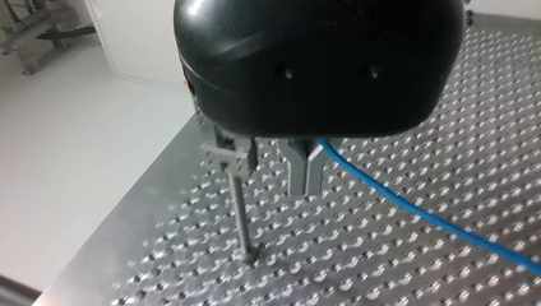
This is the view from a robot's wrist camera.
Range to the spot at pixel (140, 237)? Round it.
Approx. 33 centimeters

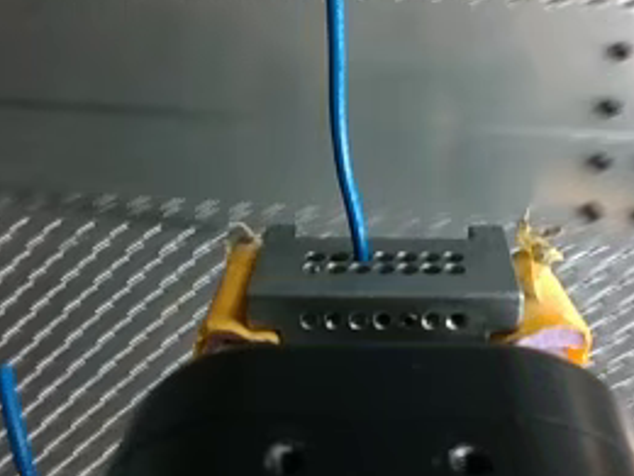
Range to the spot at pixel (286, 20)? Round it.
Approx. 40 centimeters

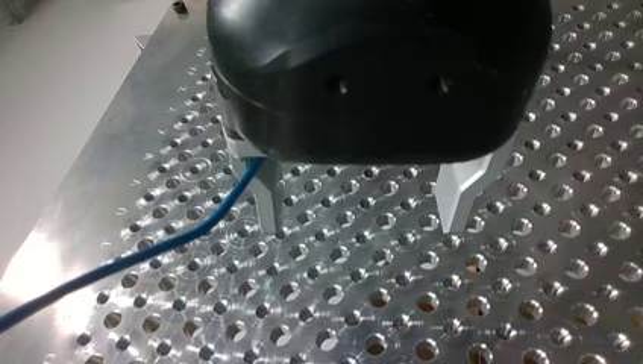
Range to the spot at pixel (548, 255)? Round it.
Approx. 20 centimeters

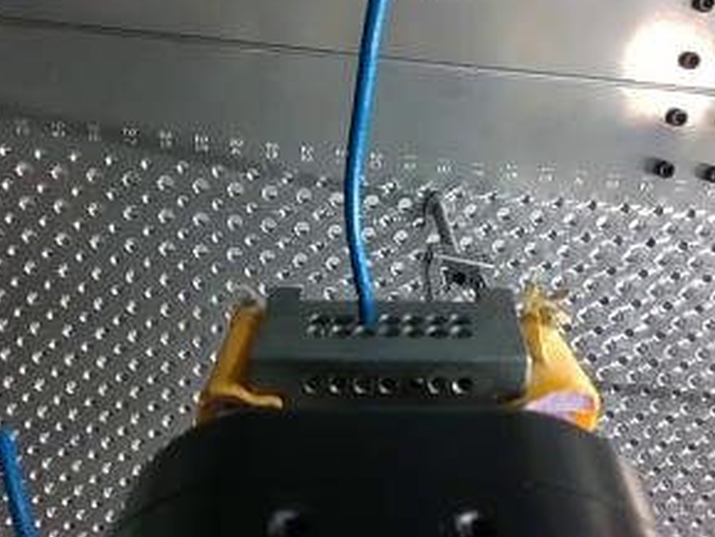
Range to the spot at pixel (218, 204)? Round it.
Approx. 44 centimeters

